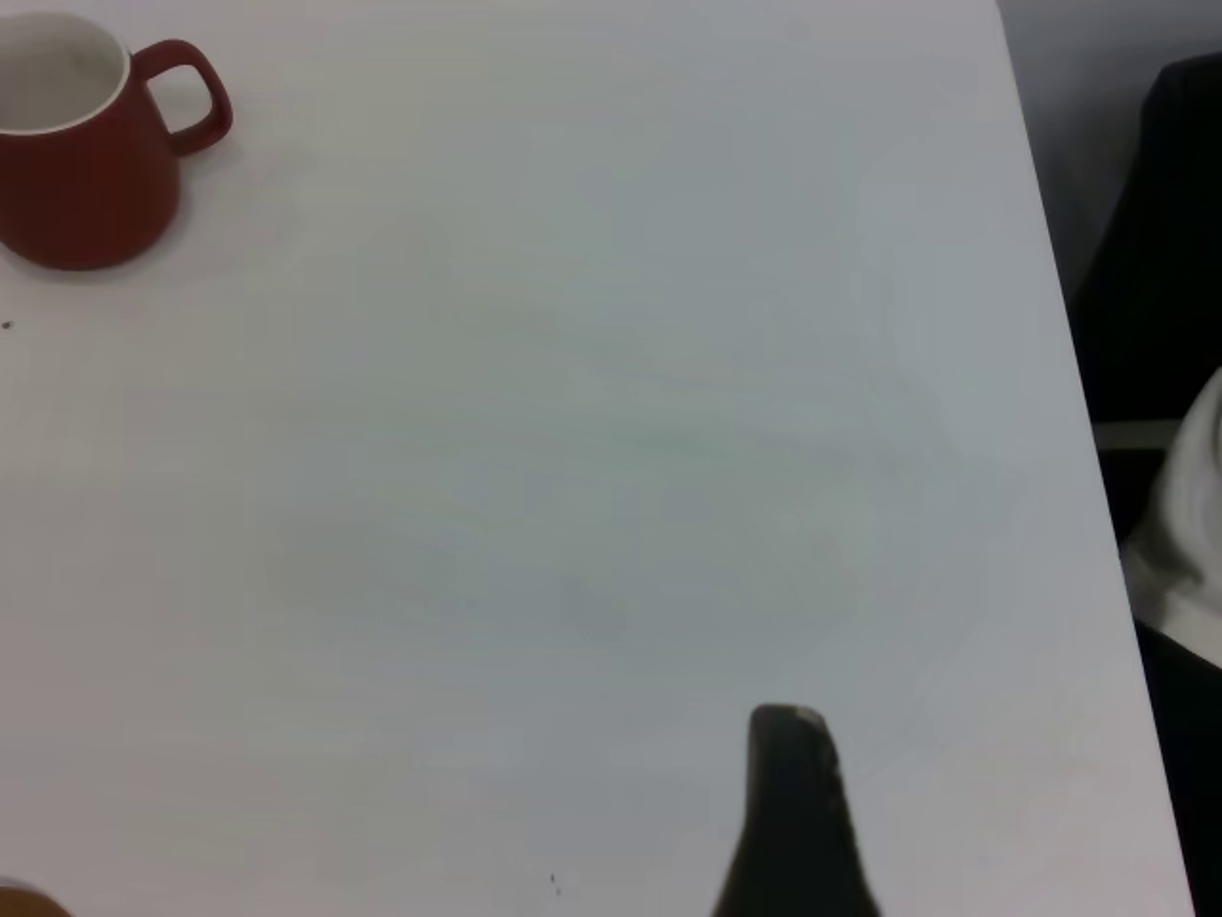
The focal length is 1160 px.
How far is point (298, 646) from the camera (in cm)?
47.9
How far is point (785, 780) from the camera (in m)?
0.11
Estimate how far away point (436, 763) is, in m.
0.46
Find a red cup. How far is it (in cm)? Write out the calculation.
Position in the image: (90, 153)
Edge pixels: (116, 37), (116, 262)
Size in pixels = 262 - 37 = 225 px
True size: about 10.2 cm
Depth = focal length * true size / size in pixels = 1160 * 10.2 / 225 = 52.6 cm
